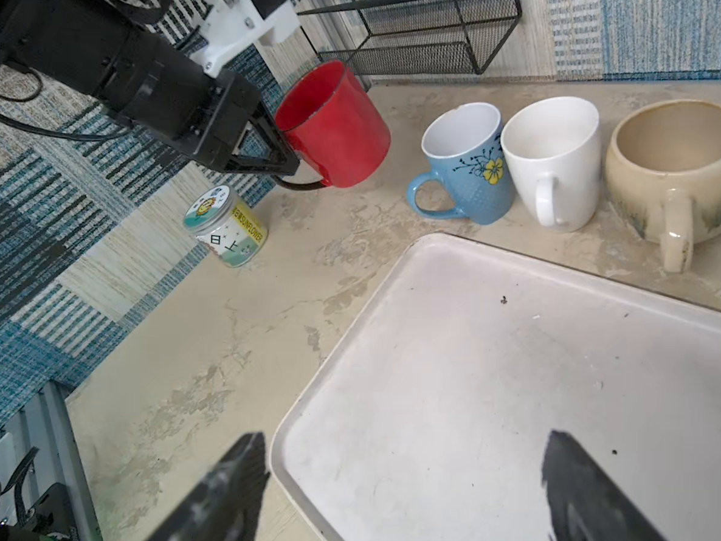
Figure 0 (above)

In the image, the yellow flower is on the right.
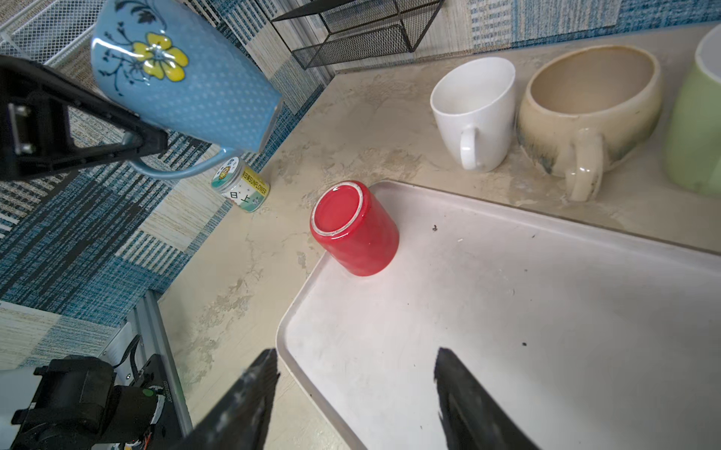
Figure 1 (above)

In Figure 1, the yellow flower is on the left.
